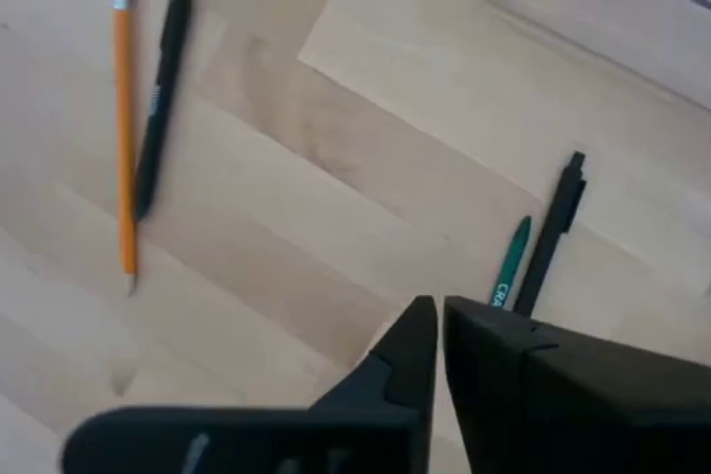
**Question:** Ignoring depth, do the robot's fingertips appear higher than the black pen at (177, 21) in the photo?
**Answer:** No.

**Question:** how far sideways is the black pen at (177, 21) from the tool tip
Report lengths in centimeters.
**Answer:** For the black pen at (177, 21): 14.1 cm left.

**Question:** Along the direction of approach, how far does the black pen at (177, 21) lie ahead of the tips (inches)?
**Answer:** I'd say 7.5 in.

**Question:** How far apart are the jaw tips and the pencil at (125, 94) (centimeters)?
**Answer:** My estimate: 25.9 cm.

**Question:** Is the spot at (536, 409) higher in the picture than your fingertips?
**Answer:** No.

